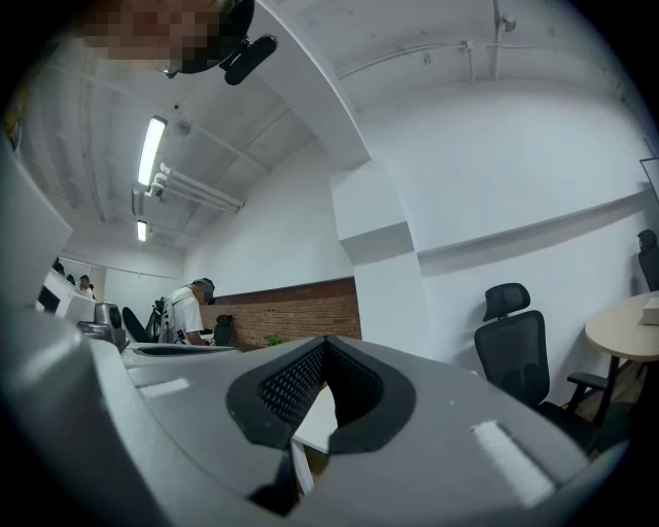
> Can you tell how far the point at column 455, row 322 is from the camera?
78.9 centimetres
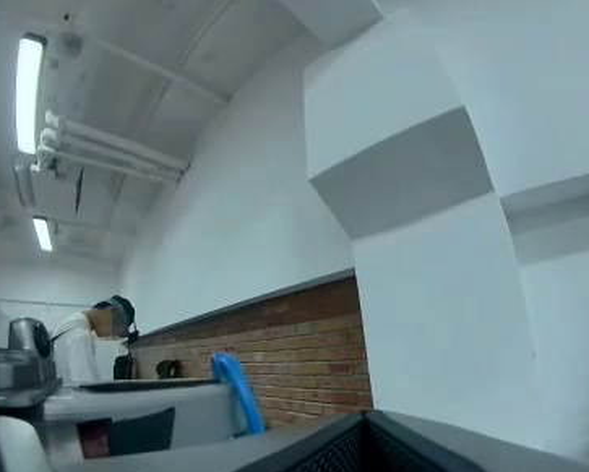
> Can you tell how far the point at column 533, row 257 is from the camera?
44.9 centimetres
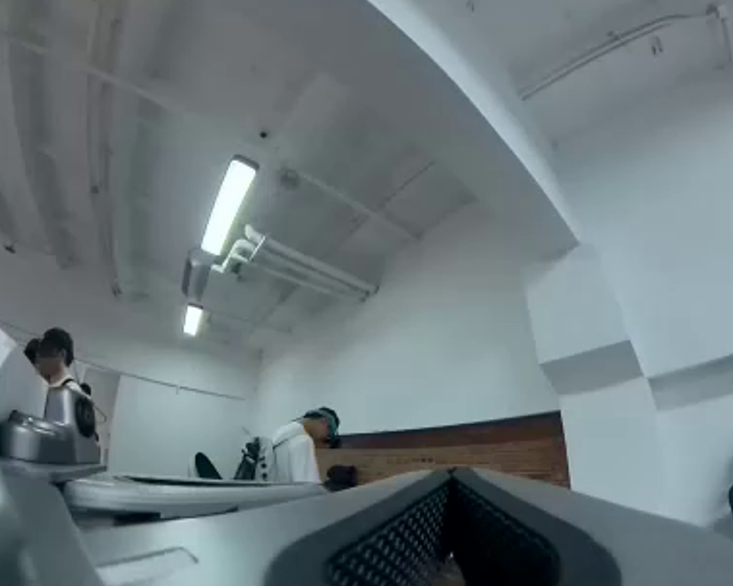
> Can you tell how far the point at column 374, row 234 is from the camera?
274.1 centimetres
